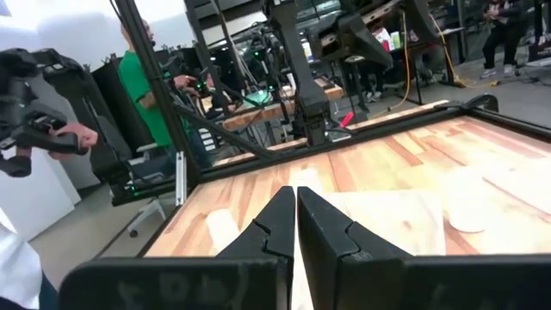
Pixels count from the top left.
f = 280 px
What's the range from the camera to point (46, 165) (millimetres)?
Answer: 3681 millimeters
Camera distance of point (485, 156) (millimetres)?
Answer: 492 millimeters
What is the distance between the camera and point (430, 77) (millimetres)?
Answer: 4144 millimeters
Tell me if point (500, 29) is farther away than point (265, 201).
Answer: Yes
Please give distance of point (306, 96) from point (500, 29). (in millimetres)
Answer: 4429 millimeters
Camera-to-point (306, 96) range (millimetres)?
Answer: 694 millimeters
Is the camera more than 2000 millimeters away from point (322, 130)?
Answer: No
Compute the norm of the vector from point (46, 165) to point (265, 201). (in millimetres)
Answer: 4297 millimeters
